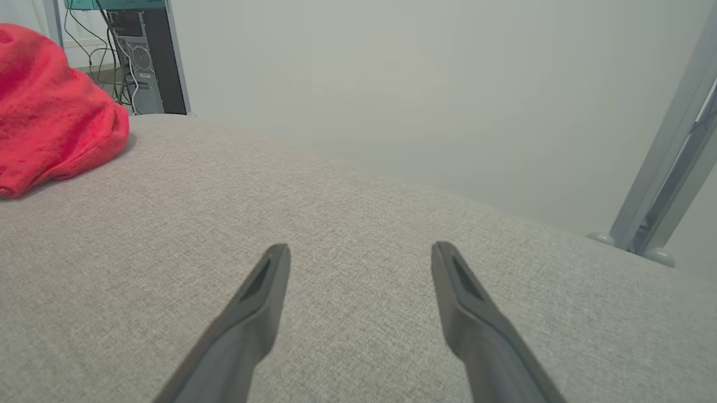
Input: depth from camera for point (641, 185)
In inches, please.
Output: ~18.0 inches
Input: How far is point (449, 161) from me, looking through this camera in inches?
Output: ~22.9 inches
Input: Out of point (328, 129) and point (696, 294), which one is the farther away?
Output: point (328, 129)
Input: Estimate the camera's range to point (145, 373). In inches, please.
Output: ~5.1 inches
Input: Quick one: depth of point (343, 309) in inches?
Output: ~6.5 inches
